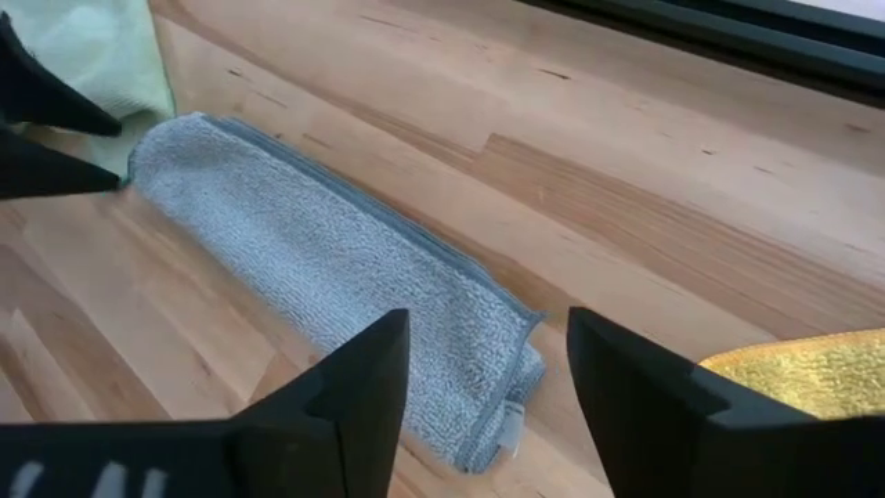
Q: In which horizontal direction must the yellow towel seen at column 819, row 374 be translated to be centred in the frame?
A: left
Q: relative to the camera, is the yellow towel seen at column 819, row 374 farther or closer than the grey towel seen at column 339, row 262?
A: closer
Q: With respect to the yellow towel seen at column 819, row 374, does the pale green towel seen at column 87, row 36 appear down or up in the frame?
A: up
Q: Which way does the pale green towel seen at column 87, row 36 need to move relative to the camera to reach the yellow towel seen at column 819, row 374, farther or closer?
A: closer
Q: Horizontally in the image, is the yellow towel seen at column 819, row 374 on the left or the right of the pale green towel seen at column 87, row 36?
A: right
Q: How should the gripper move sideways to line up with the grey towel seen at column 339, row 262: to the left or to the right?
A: left
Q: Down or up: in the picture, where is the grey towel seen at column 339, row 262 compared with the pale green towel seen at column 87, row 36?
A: down
